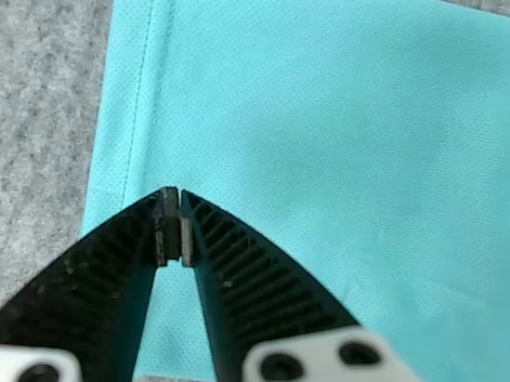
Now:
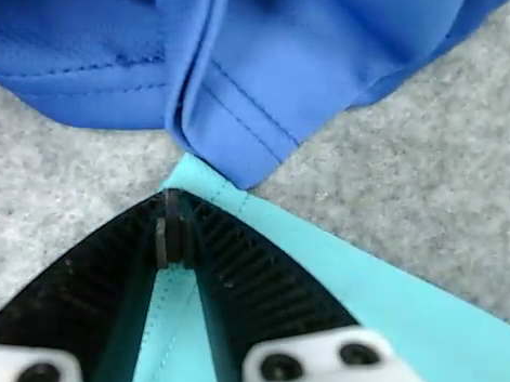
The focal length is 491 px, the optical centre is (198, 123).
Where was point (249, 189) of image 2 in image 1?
out of view
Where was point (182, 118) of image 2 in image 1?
out of view
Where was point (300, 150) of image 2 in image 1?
out of view
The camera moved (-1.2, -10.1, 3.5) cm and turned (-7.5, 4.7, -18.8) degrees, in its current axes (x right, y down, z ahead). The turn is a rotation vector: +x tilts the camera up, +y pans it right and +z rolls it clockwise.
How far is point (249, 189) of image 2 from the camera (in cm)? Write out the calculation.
Same point in image 1: out of view, so can't triangulate
Estimated depth ≈ 12.6 cm
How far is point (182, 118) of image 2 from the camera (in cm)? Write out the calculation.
Same point in image 1: out of view, so can't triangulate
Estimated depth ≈ 11.3 cm
